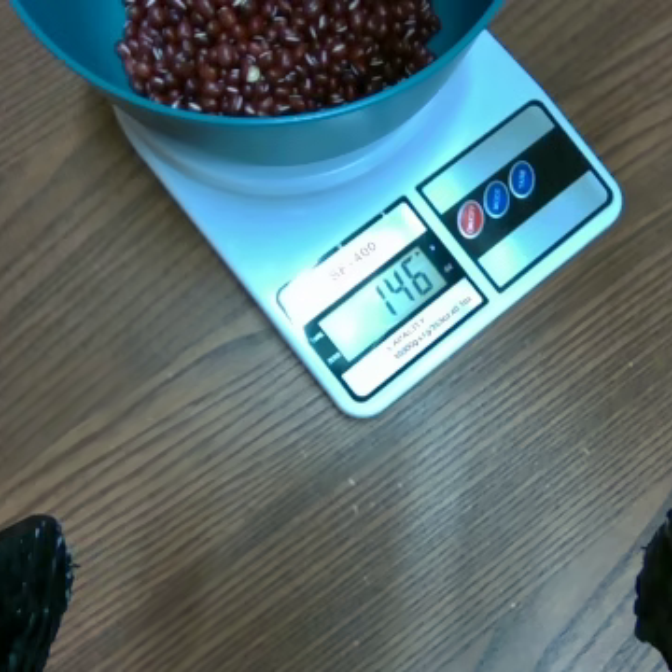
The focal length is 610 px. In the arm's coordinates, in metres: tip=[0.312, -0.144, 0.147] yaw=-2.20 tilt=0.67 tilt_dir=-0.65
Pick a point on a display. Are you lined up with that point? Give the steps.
Display: pixel (404, 292)
Spot straight below the gripper: (358, 503)
Error right in the picture ≈ 0.017 m
Error up in the picture ≈ 0.083 m
Picture right, in the arm's axes = (cos(yaw), sin(yaw)) = (cos(-2.20), sin(-2.20)) = (-0.589, -0.808)
Picture up, in the arm's axes = (-sin(yaw), cos(yaw)) = (0.808, -0.589)
Move = error right × picture right + error up × picture up = 0.017 × (-0.589, -0.808) + 0.083 × (0.808, -0.589) = (0.057, -0.063) m
New position = tip + move = (0.312, -0.144) + (0.057, -0.063) = (0.369, -0.207) m
Length of the move = √(0.057² + (-0.063)²) = 0.085 m
Lined up (within 0.02 m)? 0.085 ≥ 0.02, so no
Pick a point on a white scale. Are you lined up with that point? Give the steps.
White scale: pixel (512, 112)
Spot straight below the gripper: (358, 503)
Error right in the picture ≈ 0.064 m
Error up in the picture ≈ 0.162 m
Picture right, in the arm's axes = (cos(yaw), sin(yaw)) = (cos(-2.20), sin(-2.20)) = (-0.589, -0.808)
Picture up, in the arm's axes = (-sin(yaw), cos(yaw)) = (0.808, -0.589)
Move = error right × picture right + error up × picture up = 0.064 × (-0.589, -0.808) + 0.162 × (0.808, -0.589) = (0.093, -0.147) m
New position = tip + move = (0.312, -0.144) + (0.093, -0.147) = (0.405, -0.291) m
Length of the move = √(0.093² + (-0.147)²) = 0.174 m
Lined up (within 0.02 m)? 0.174 ≥ 0.02, so no
